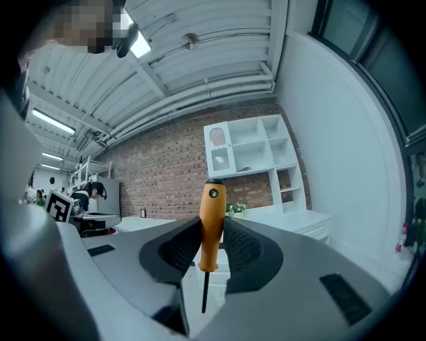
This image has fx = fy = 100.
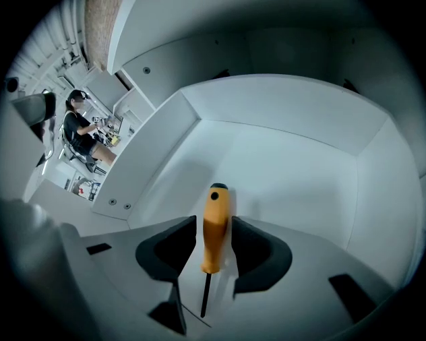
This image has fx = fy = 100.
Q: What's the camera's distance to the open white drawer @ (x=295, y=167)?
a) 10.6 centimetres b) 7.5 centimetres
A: a)
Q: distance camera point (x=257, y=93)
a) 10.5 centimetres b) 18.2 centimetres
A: a)
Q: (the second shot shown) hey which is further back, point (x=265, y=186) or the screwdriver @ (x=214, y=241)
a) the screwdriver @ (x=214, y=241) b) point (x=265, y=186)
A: b)
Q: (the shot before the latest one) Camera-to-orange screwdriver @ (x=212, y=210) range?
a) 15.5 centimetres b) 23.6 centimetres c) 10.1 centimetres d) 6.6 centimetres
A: c)
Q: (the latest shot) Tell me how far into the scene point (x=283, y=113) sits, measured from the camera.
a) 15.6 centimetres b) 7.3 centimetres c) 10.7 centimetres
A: c)
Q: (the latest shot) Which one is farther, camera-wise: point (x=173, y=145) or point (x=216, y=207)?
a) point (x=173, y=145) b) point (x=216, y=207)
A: a)
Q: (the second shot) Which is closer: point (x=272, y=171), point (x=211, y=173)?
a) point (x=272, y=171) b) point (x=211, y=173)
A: a)
